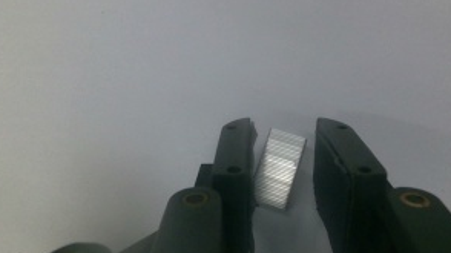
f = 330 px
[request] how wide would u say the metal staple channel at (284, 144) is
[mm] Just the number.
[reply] 12
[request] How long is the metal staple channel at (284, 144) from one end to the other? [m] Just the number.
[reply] 0.023
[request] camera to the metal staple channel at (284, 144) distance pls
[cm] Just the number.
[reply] 10.8
